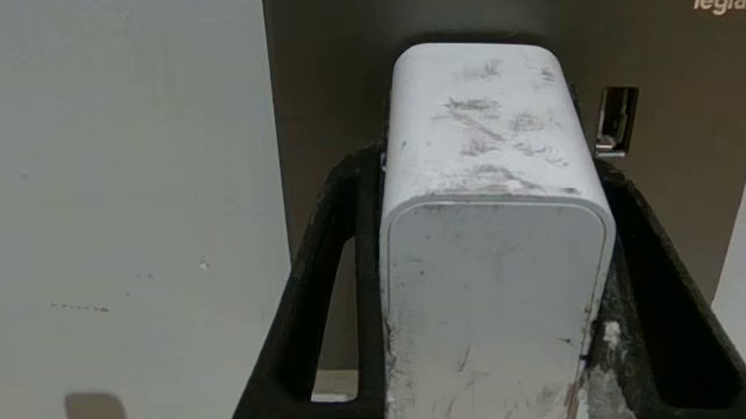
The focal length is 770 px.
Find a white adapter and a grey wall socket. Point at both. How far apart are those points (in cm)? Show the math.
White adapter: at (496, 268), depth ≈ 10.1 cm
Grey wall socket: at (528, 11), depth ≈ 12.0 cm
Offset in the image plane ≈ 4.0 cm
Depth offset = 12.0 − 10.1 = 1.9 cm
Total distance = √(offset in the image plane² + depth offset²) = √(4.0² + 1.9²) = 4.4 cm
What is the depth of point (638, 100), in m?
0.129
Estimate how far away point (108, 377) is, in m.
0.176
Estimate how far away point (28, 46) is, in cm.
13.4
